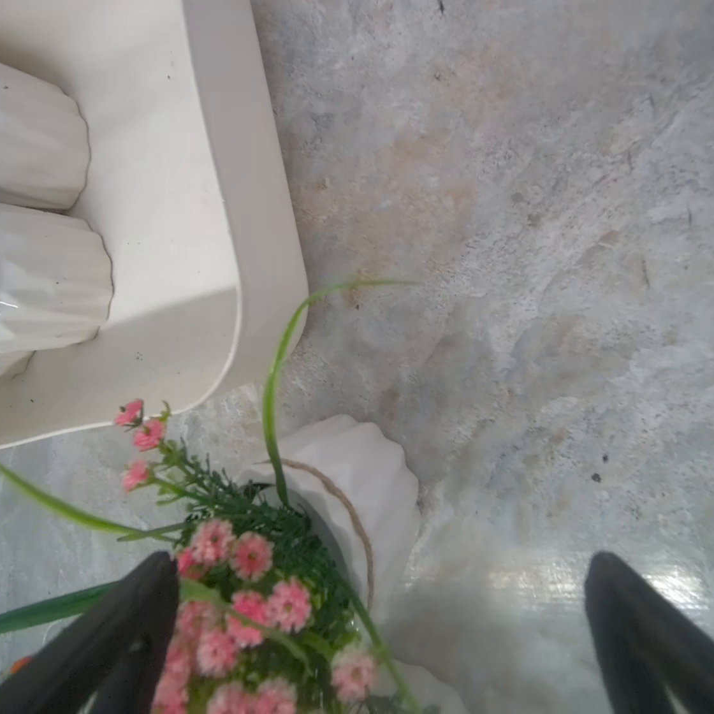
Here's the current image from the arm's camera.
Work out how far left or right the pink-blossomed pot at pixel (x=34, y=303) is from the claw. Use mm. 217 millimeters to the left.
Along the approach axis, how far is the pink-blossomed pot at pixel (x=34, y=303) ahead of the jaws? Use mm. About 176 millimeters.
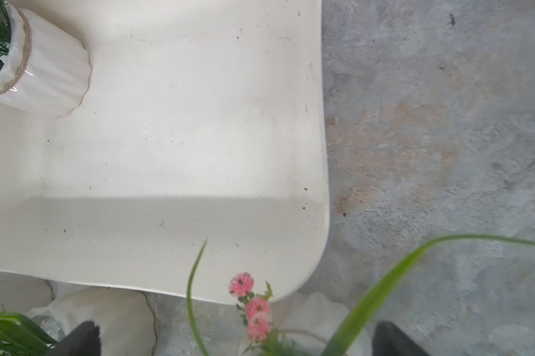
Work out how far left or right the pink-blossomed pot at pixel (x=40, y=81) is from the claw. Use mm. 194 millimeters to the left.
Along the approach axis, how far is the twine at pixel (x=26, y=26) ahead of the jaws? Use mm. About 219 millimeters.
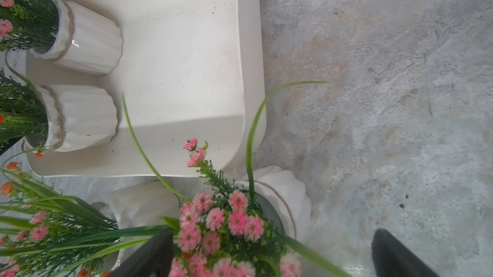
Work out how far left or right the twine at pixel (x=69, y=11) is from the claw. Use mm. 281 millimeters to the left.
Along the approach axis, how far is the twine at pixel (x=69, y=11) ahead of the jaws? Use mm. About 250 millimeters.
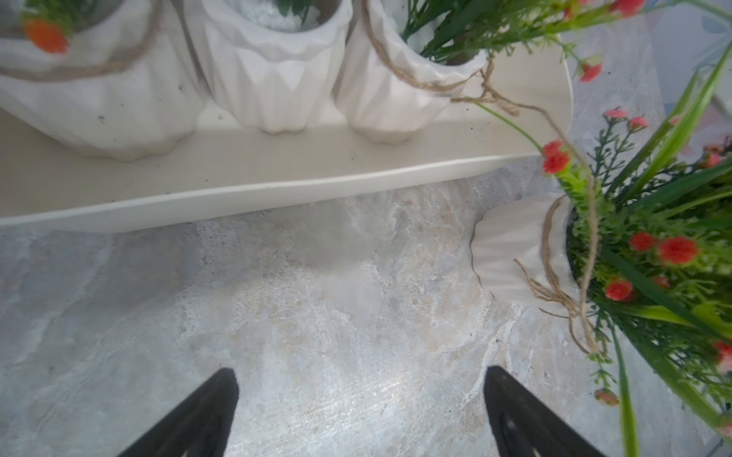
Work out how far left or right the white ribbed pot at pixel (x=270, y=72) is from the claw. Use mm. 46 millimeters to the left.
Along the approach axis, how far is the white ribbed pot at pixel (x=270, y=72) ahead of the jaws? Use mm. About 88 millimeters.
